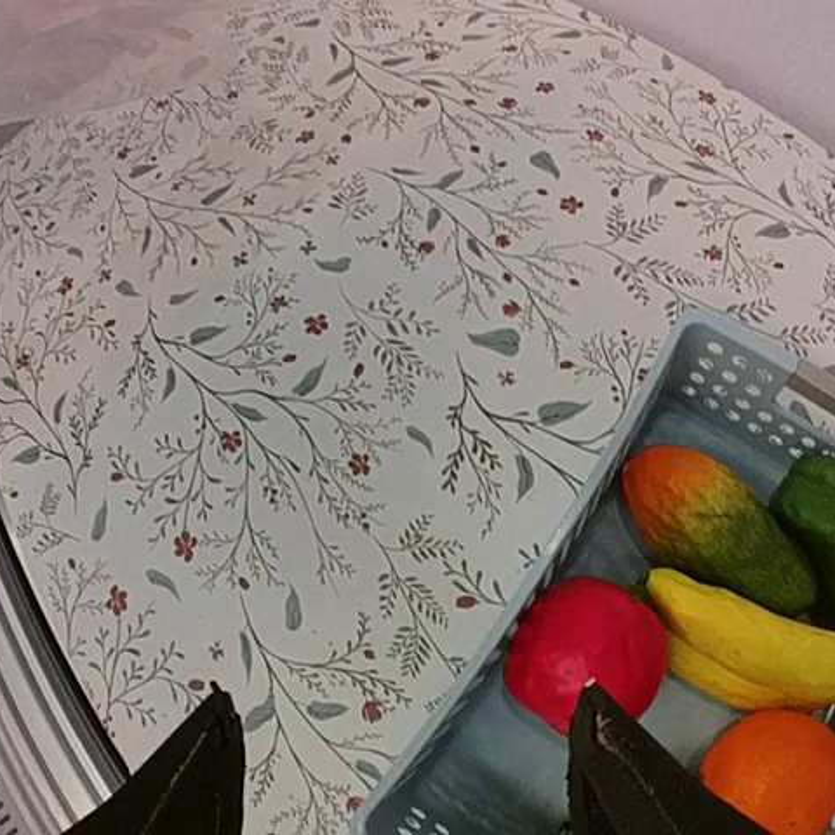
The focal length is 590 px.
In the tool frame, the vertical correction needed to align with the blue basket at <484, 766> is 19.5 centimeters down.
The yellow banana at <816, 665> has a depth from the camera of 20.2 centimeters.
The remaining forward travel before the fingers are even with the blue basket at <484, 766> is 10.4 centimeters.
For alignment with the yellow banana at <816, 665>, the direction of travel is right.
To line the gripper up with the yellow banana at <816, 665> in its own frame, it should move 18.7 centimeters right and 10.1 centimeters down.
